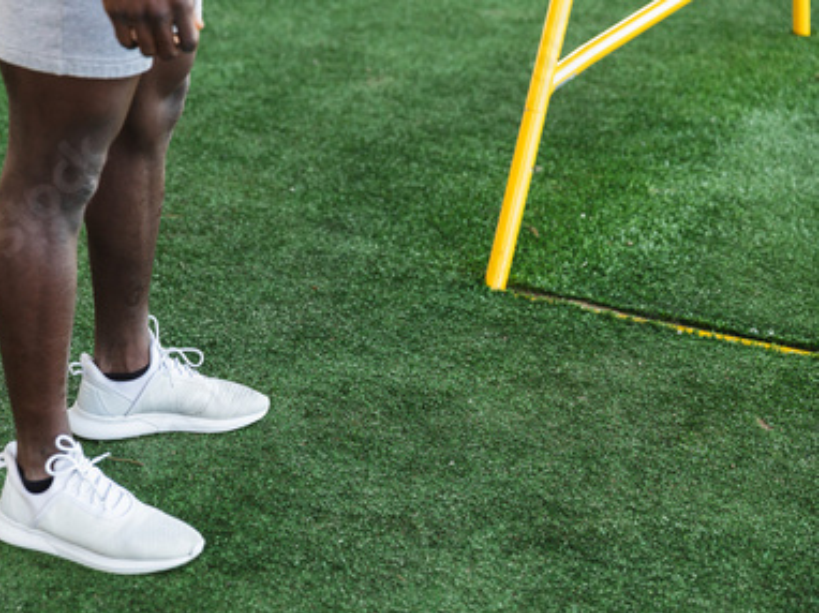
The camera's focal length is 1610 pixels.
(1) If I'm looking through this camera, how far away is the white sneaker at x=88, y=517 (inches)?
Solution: roughly 81in
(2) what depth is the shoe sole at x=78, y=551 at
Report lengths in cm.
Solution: roughly 207cm
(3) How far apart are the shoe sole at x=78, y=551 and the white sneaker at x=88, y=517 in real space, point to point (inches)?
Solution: roughly 2in
